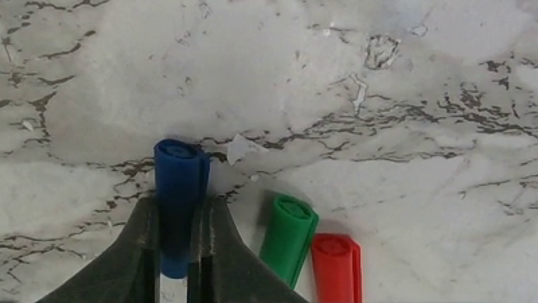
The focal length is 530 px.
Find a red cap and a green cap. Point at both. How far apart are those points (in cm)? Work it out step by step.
Red cap: pixel (334, 252), depth ≈ 15.1 cm
Green cap: pixel (292, 225), depth ≈ 14.4 cm
Difference across the image ≈ 1.6 cm
Depth difference = 15.1 - 14.4 = 0.7 cm
Total distance = sqrt(difference across the image^2 + depth difference^2) = sqrt(1.6^2 + 0.7^2) = 1.7 cm
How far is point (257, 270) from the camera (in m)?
0.091
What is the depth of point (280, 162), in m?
0.145
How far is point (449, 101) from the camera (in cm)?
13.6
